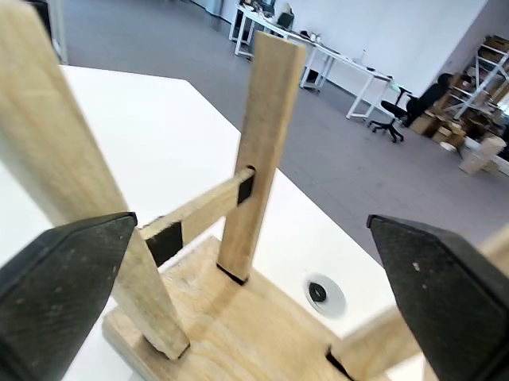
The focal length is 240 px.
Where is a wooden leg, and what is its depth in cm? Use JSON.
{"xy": [260, 135], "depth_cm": 16.9}
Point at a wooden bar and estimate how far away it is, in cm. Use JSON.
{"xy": [170, 232], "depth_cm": 12.7}
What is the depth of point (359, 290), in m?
0.33
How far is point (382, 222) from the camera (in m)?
0.09
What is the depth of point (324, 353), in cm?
23.0
